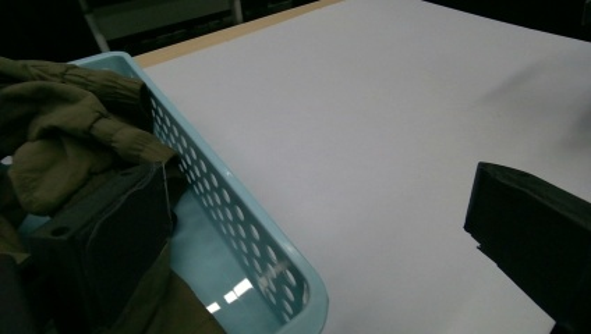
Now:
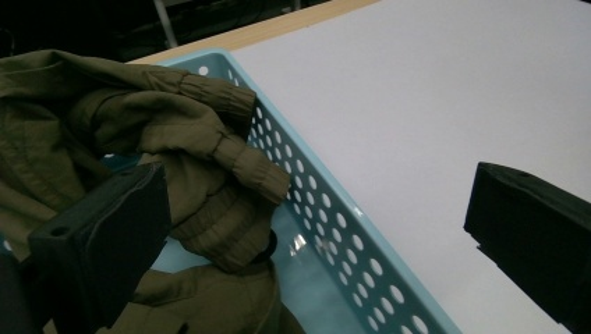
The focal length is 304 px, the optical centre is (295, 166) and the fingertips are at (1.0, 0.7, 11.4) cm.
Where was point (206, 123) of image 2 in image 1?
[84, 104]
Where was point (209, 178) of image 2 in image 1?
[92, 157]
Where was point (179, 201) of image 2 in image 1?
[62, 179]
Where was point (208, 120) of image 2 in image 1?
[86, 102]
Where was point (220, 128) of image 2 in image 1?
[99, 109]
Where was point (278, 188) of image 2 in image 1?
[156, 158]
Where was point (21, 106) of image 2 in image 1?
out of view
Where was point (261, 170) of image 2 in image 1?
[139, 143]
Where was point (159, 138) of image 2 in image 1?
[40, 124]
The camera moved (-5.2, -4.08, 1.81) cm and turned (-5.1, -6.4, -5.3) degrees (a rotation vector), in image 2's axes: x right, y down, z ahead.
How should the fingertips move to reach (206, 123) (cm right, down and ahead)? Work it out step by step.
Match in image 1: (84, 104)
Lens distortion: small
Without the rotation = (84, 104) rotated by (5.1, 6.4, 5.3) degrees = (134, 63)
Shift in x = 134 − 206 = -72 px
Pixels from centre = 134 − 295 = -161 px
Depth = (focal length × move right − pixels from centre × move ahead) ÷ shift = (304 × (-5.2) − (-161) × 1.81) ÷ (-72) = (-1580.8 − (-291.41)) ÷ (-72) = -1289.39 ÷ (-72) = 17.9 cm
Right of the camera = (x − centre x) × depth ÷ focal length = (206 − 295) × 17.9 ÷ 304 = -5.2 cm
Down from the camera = (y − centre y) × depth ÷ focal length = (123 − 166) × 17.9 ÷ 304 = -2.5 cm
Offset = (right, down, depth) − fingertips = (-5.2, -2.5, 17.9) − (1.0, 0.7, 11.4) = (-6.2, -3.2, 6.5) cm
Between the fingers? no
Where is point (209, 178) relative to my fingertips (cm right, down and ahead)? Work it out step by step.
Match in image 1: (92, 157)
Lens distortion: small
Without the rotation = (92, 157) rotated by (5.1, 6.4, 5.3) degrees = (139, 115)
Shift in x = 139 − 209 = -70 px
Pixels from centre = 139 − 295 = -156 px
Depth = (focal length × move right − pixels from centre × move ahead) ÷ shift = (304 × (-5.2) − (-156) × 1.81) ÷ (-70) = (-1580.8 − (-282.36)) ÷ (-70) = -1298.44 ÷ (-70) = 18.5 cm
Right of the camera = (x − centre x) × depth ÷ focal length = (209 − 295) × 18.5 ÷ 304 = -5.2 cm
Down from the camera = (y − centre y) × depth ÷ focal length = (178 − 166) × 18.5 ÷ 304 = 0.7 cm
Offset = (right, down, depth) − fingertips = (-5.2, 0.7, 18.5) − (1.0, 0.7, 11.4) = (-6.2, 0.0, 7.1) cm
Between the fingers? no
